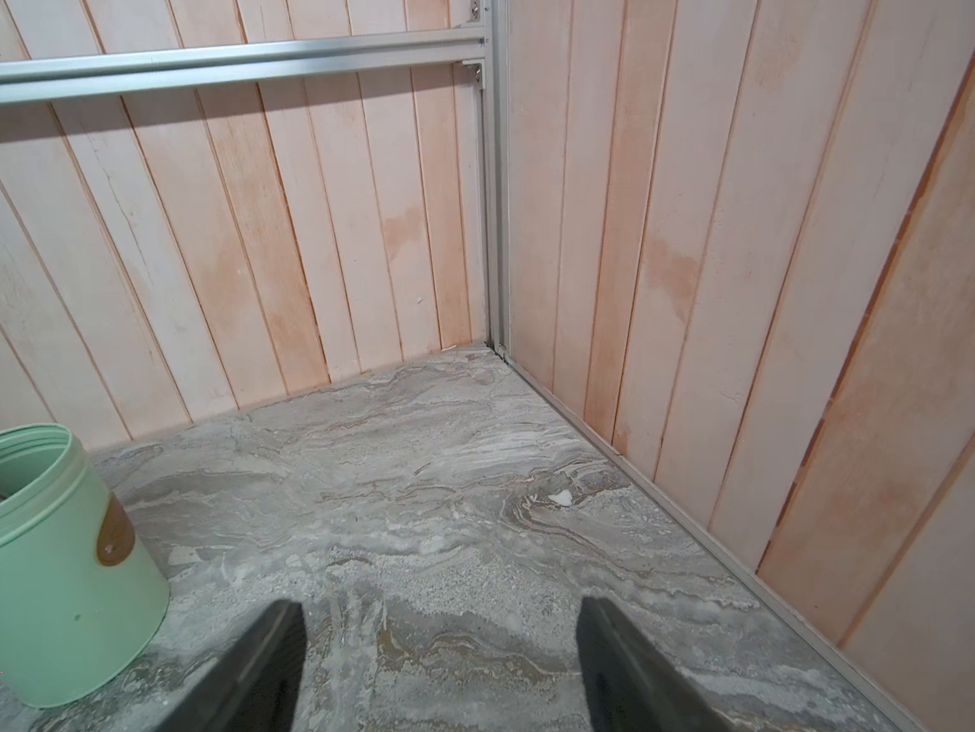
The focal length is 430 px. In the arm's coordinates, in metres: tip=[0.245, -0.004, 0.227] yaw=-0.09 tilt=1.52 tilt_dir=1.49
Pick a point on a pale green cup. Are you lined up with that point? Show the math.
Pale green cup: at (22, 570)
Going straight down, the gripper lands: below the picture
Offset right in the picture ≈ -0.268 m
Offset up in the picture ≈ 0.107 m
Picture right, in the arm's axes = (cos(yaw), sin(yaw)) = (cos(-0.09), sin(-0.09)) = (0.996, -0.090)
Picture up, in the arm's axes = (-sin(yaw), cos(yaw)) = (0.090, 0.996)
Move = offset right × picture right + offset up × picture up = -0.268 × (0.996, -0.090) + 0.107 × (0.090, 0.996) = (-0.257, 0.131) m
New position = tip + move = (0.245, -0.004) + (-0.257, 0.131) = (-0.012, 0.127) m
Distance to move = √((-0.257)² + 0.131²) = 0.288 m
Lined up (within 0.02 m)? 0.288 ≥ 0.02, so no
